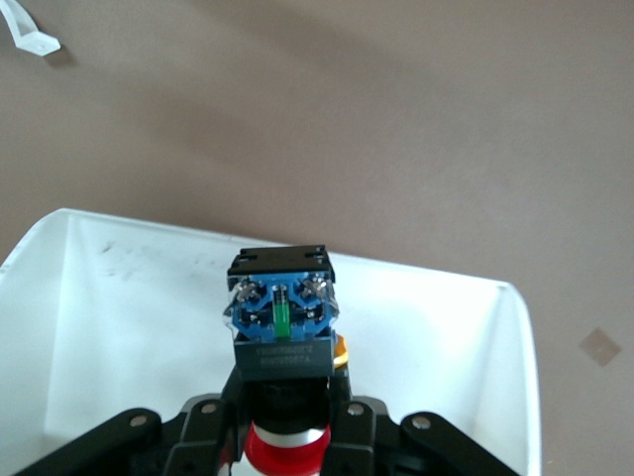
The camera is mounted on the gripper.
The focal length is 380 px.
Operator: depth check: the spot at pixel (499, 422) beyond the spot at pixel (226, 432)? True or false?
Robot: True.
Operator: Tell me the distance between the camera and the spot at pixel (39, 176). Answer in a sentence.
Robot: Seen from the camera, the spot at pixel (39, 176) lies at a depth of 36.5 centimeters.
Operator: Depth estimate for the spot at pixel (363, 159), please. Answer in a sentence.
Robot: The z-distance from the camera to the spot at pixel (363, 159) is 34.3 centimeters.
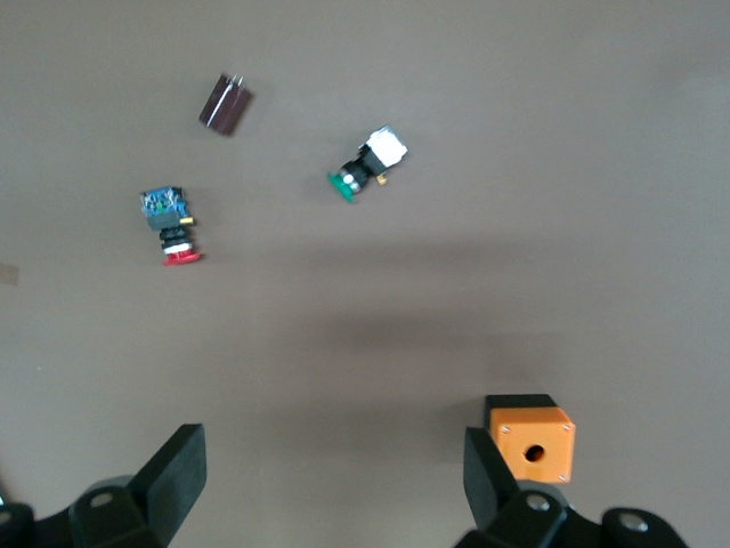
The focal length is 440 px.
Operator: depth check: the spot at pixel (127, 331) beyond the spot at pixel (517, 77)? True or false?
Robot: True.
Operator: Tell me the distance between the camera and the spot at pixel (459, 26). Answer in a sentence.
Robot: Seen from the camera, the spot at pixel (459, 26) lies at a depth of 42.7 centimeters.
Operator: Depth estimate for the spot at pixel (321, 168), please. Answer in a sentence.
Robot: The z-distance from the camera to the spot at pixel (321, 168) is 45.9 centimeters.
